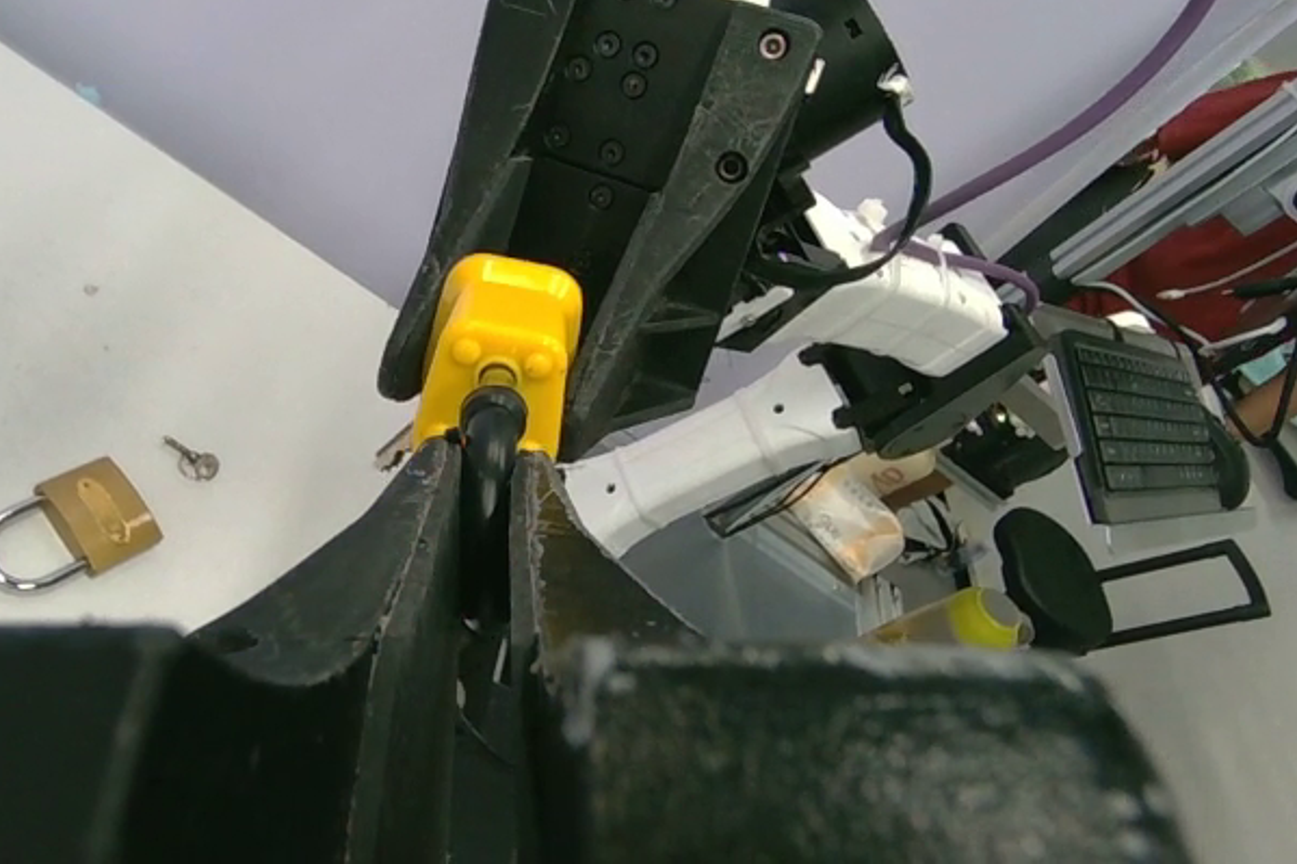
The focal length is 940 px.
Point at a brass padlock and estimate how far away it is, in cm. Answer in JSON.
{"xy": [89, 501], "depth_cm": 58.2}
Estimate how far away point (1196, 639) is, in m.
2.166
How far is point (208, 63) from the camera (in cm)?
82.3
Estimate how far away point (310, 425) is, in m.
0.745
